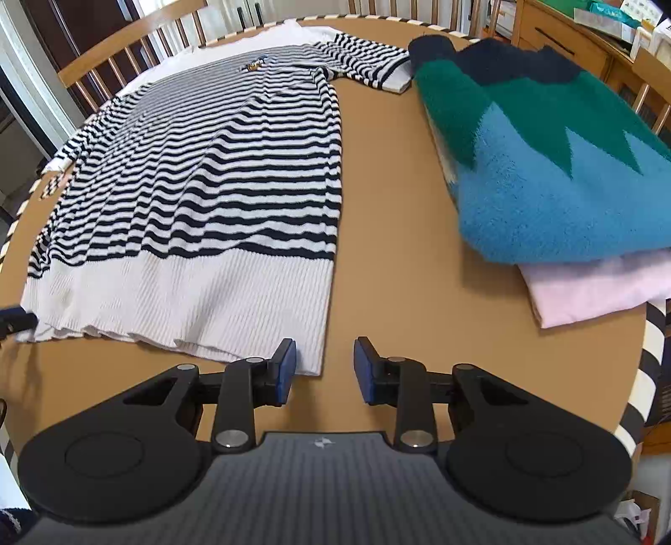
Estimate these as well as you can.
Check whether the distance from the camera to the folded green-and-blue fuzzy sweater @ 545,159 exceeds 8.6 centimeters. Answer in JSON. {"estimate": true}
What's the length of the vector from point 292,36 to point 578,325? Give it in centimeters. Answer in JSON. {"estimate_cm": 60.0}
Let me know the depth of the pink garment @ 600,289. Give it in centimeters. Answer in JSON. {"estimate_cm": 16.9}
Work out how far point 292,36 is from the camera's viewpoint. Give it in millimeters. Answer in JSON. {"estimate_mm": 435}
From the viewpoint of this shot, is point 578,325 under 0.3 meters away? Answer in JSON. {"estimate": true}
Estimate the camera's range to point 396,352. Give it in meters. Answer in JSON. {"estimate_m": 0.191}
